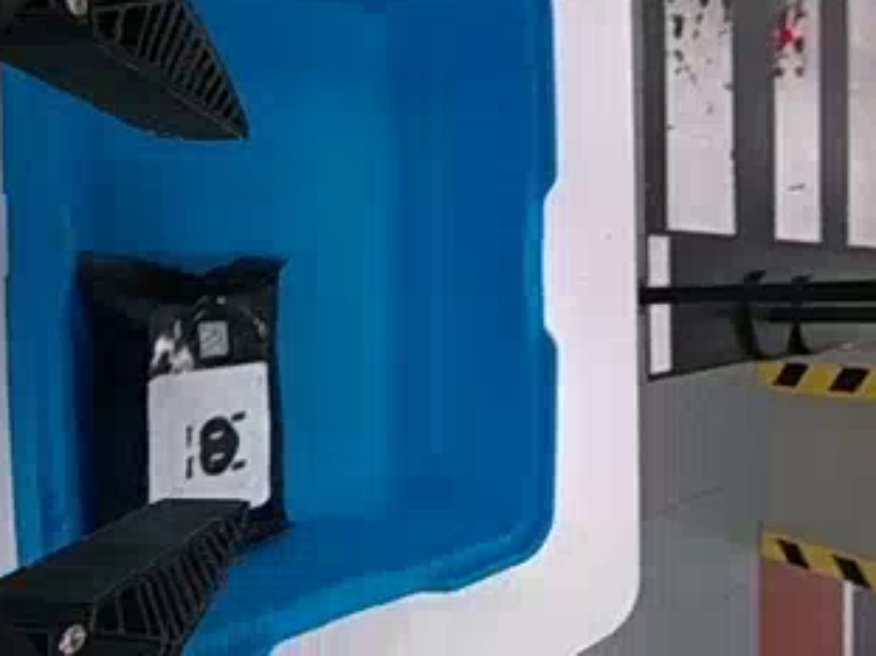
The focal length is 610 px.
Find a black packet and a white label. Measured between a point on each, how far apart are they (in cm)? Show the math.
Black packet: pixel (181, 325), depth ≈ 24.3 cm
White label: pixel (209, 404), depth ≈ 25.5 cm
Offset in the image plane ≈ 3.4 cm
Depth offset = 25.5 − 24.3 = 1.2 cm
Total distance = √(offset in the image plane² + depth offset²) = √(3.4² + 1.2²) = 3.6 cm
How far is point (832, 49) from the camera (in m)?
2.622
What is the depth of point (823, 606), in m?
2.510
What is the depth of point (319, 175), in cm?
32.2
